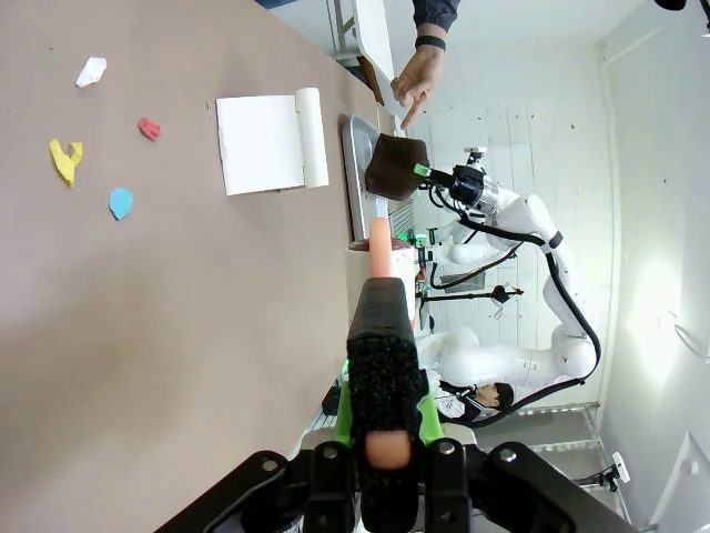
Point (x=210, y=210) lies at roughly 0.367m from the camera.
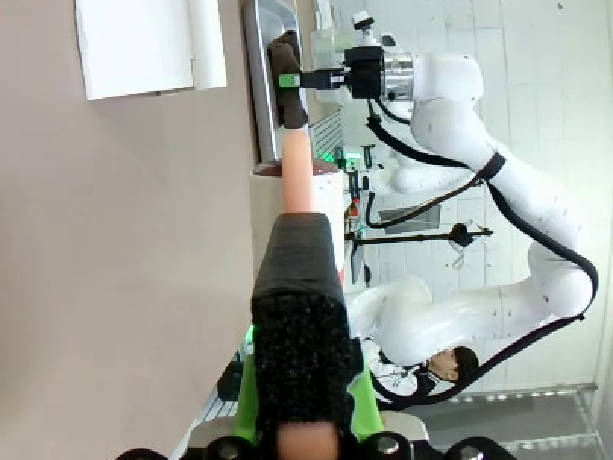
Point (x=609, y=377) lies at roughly 3.734m from the camera.
